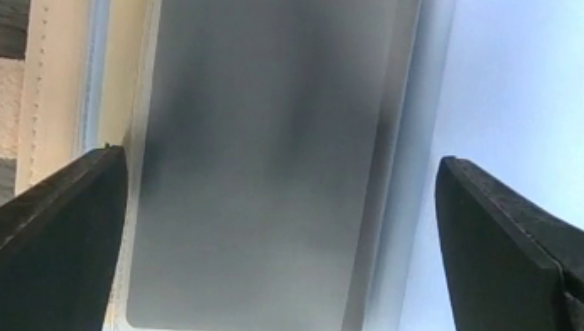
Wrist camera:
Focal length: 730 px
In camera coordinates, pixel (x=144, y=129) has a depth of 153 mm.
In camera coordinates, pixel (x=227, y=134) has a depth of 155 mm.
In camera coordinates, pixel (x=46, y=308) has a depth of 107 mm.
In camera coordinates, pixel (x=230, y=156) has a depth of 156 mm.
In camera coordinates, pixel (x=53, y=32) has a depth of 154 mm.
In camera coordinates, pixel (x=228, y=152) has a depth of 156 mm.
